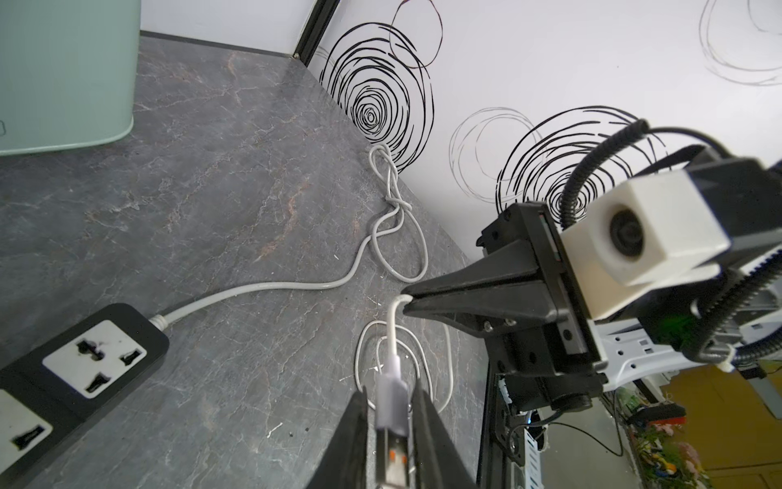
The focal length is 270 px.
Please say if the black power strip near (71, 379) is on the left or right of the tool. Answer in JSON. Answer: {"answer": "left"}
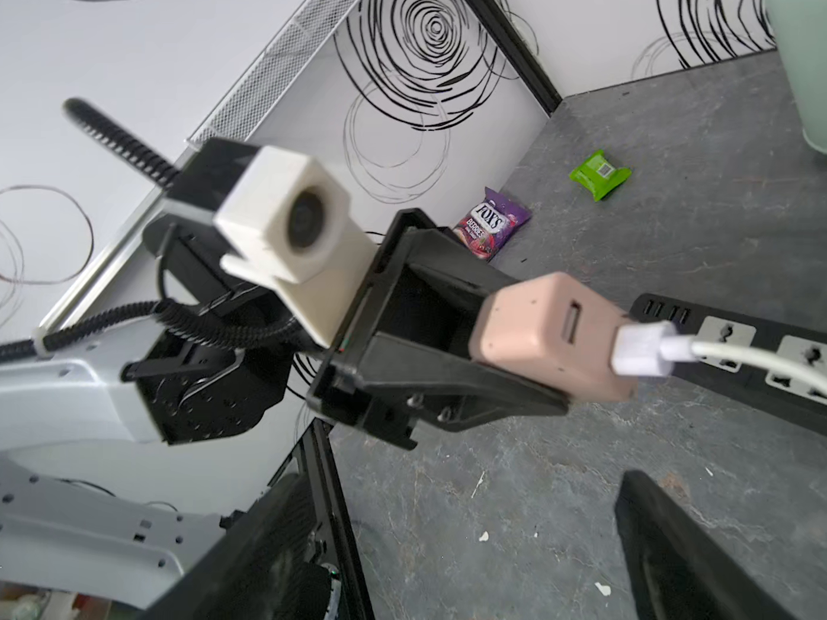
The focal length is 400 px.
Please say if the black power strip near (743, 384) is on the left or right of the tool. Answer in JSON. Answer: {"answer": "right"}
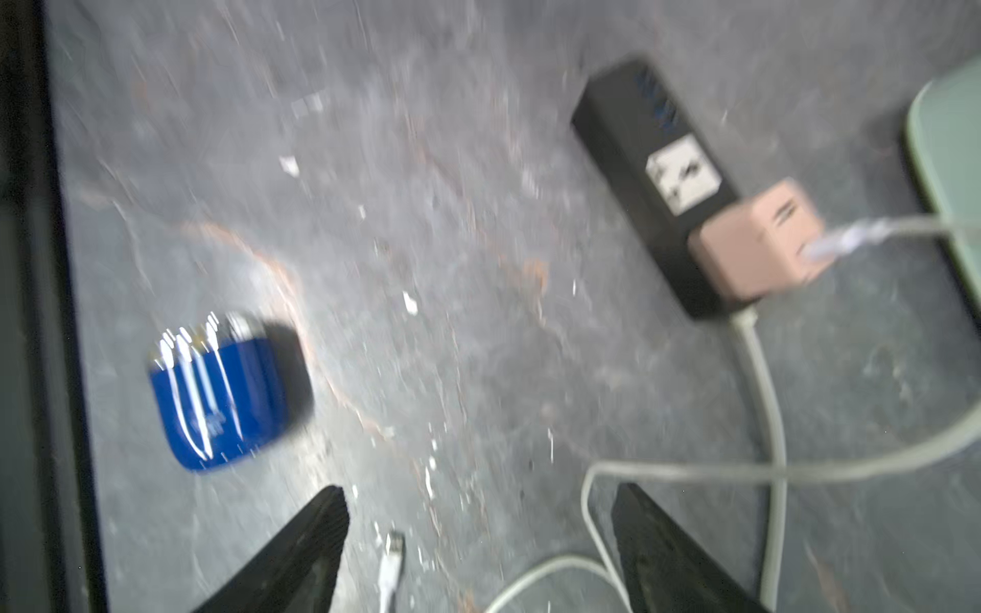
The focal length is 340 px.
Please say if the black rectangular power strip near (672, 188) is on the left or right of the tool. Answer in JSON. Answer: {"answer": "right"}
